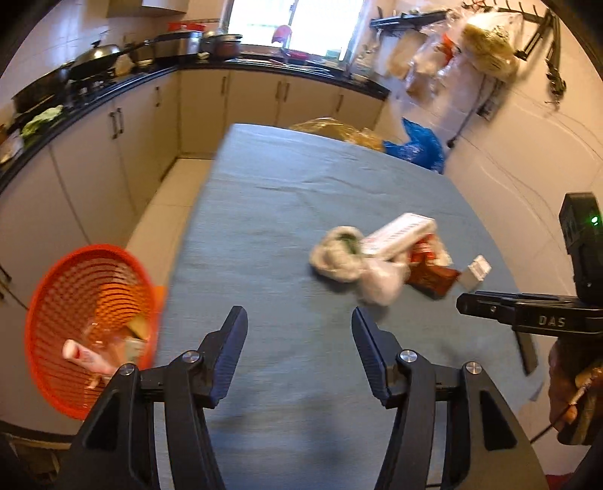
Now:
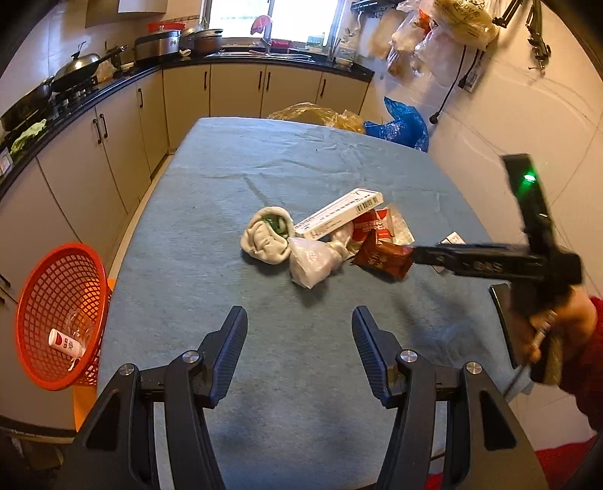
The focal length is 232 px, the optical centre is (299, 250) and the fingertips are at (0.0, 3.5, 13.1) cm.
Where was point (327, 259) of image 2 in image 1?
[397, 280]
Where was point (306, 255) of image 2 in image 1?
[380, 276]
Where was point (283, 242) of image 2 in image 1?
[357, 262]
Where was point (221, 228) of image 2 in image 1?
[282, 242]
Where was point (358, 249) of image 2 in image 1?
[412, 269]
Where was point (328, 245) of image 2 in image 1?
[394, 266]
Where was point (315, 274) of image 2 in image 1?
[389, 294]
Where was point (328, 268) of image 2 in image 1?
[398, 288]
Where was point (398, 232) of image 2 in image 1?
[439, 254]
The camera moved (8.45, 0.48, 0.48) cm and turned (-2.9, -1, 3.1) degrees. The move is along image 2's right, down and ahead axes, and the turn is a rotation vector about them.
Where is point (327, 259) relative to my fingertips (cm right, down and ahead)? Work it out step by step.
Match in image 1: (397, 280)
Lens distortion: too large to triangulate
Estimated depth ≈ 23.1 cm
Right of the camera = (x - centre x) · depth / focal length = (327 - 299) · 23.1 / 232 = 2.8 cm
Down from the camera = (y - centre y) · depth / focal length = (259 - 250) · 23.1 / 232 = 0.9 cm
Offset = (right, down, depth) - fingertips = (2.8, 0.9, 23.1) - (0.0, 3.5, 13.1) = (2.8, -2.6, 10.0) cm
Between the fingers? no
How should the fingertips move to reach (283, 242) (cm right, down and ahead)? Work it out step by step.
Match in image 1: (357, 262)
Lens distortion: small
Without the rotation = (357, 262) rotated by (2.9, 1, -3.1) degrees = (362, 247)
Parallax in x = 362 - 283 = 79 px
Pixels from centre = 362 - 299 = 63 px
Depth = (focal length · move right - pixels from centre · move ahead) / parallax = (232 · 8.45 - 63 · 0.48) / 79 = (1960.4 - 30.24) / 79 = 1930.16 / 79 = 24.4 cm
Right of the camera = (x - centre x) · depth / focal length = (283 - 299) · 24.4 / 232 = -1.7 cm
Down from the camera = (y - centre y) · depth / focal length = (242 - 250) · 24.4 / 232 = -0.8 cm
Offset = (right, down, depth) - fingertips = (-1.7, -0.8, 24.4) - (0.0, 3.5, 13.1) = (-1.7, -4.3, 11.3) cm
Between the fingers? no
